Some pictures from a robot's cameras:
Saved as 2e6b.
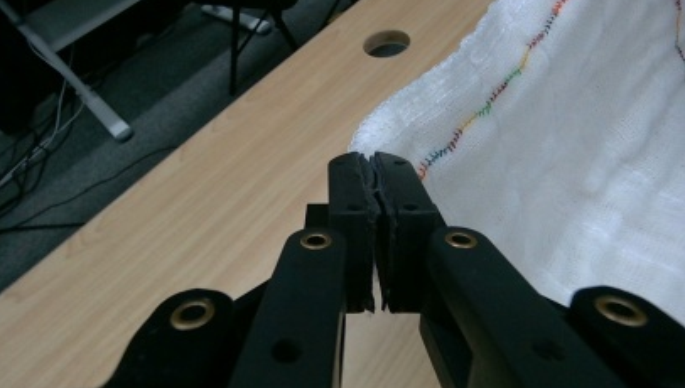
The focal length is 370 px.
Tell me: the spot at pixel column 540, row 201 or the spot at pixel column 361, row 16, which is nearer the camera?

the spot at pixel column 540, row 201

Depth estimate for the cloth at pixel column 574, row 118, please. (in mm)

198 mm

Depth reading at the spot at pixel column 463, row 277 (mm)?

64 mm

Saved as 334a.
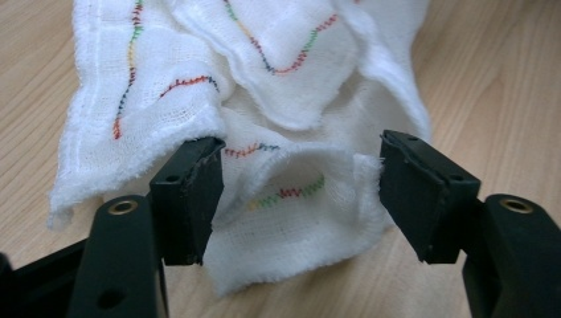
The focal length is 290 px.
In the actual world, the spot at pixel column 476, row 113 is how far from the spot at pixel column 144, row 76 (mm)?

157 mm

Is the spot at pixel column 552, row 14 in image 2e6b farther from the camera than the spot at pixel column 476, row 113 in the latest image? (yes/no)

yes

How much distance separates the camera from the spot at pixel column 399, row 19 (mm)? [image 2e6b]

410 mm

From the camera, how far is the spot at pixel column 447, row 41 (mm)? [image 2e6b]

371 mm

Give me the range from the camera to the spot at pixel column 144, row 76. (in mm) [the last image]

109 mm

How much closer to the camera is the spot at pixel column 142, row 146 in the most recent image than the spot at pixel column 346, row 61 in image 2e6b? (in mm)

295 mm

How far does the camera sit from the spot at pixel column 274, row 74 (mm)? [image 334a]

125 mm

